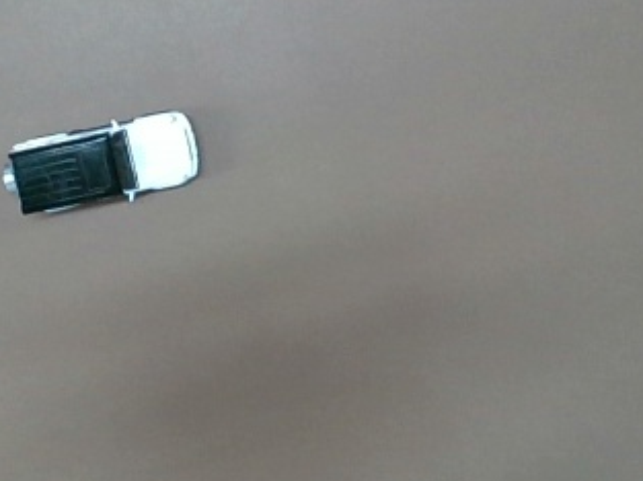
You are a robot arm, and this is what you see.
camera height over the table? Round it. ~57 centimeters
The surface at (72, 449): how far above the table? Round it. ~0 centimeters
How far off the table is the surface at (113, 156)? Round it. ~4 centimeters
